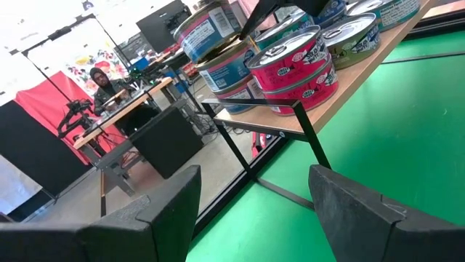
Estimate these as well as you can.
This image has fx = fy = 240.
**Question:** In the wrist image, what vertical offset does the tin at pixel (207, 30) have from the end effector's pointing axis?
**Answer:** 75 millimetres up

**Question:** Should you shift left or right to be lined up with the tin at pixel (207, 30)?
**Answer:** left

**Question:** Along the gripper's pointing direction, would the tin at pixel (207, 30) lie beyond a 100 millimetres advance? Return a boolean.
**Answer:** true

